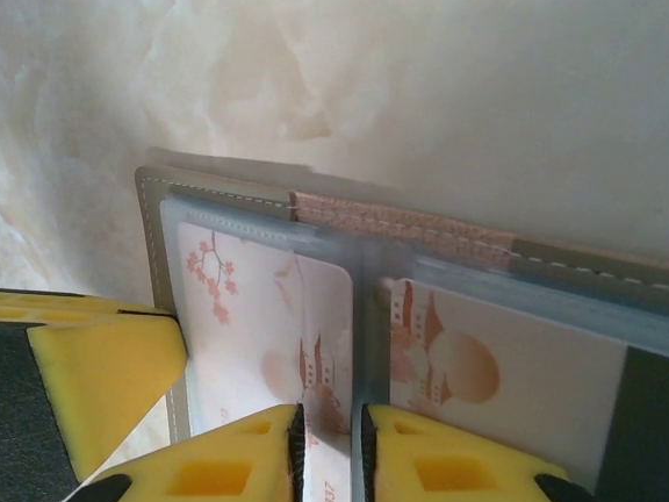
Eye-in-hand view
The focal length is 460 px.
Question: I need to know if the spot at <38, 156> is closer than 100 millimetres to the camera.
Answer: No

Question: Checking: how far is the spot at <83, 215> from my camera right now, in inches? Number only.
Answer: 6.5

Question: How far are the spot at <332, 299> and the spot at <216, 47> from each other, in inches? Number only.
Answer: 2.4

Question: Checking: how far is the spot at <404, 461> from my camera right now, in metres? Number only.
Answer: 0.067

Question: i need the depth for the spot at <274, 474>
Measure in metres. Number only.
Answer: 0.065

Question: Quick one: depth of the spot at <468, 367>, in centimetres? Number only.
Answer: 7.4

